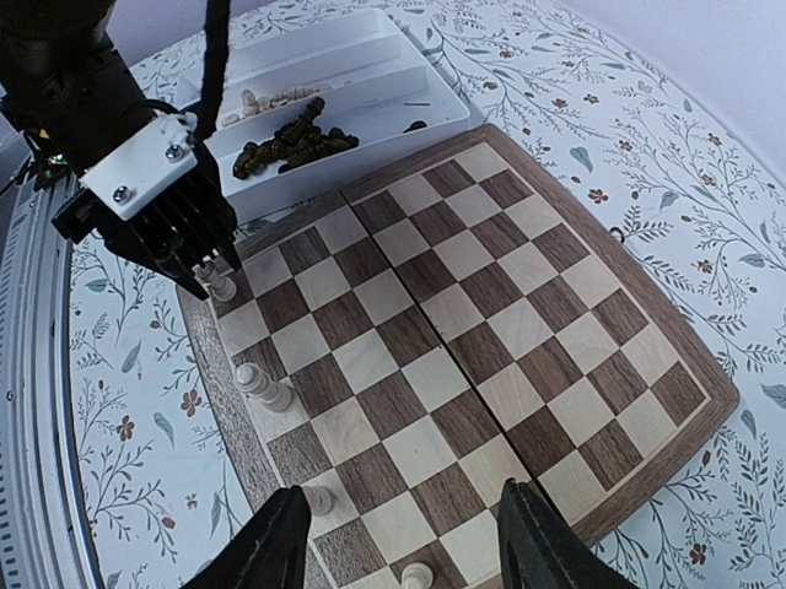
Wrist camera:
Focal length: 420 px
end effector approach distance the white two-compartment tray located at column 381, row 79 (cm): 35.7
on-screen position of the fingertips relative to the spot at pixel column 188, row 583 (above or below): above
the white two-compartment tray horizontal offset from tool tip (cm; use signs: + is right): -1.3
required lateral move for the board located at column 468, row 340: right
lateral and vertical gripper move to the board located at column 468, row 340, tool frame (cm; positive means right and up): [4.2, -4.0]
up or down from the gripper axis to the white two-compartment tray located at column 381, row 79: up
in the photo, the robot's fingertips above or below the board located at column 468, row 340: below
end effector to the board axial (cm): 14.2
